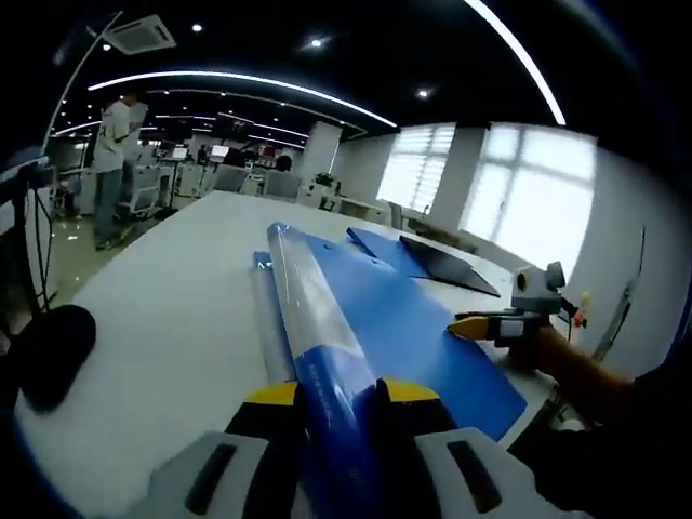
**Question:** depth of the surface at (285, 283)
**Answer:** 16.9 centimeters

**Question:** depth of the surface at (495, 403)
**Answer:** 15.8 centimeters

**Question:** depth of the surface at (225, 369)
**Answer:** 14.1 centimeters

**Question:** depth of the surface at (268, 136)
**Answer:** 567.1 centimeters

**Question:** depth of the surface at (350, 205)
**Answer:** 414.8 centimeters

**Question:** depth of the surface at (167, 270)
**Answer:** 22.3 centimeters

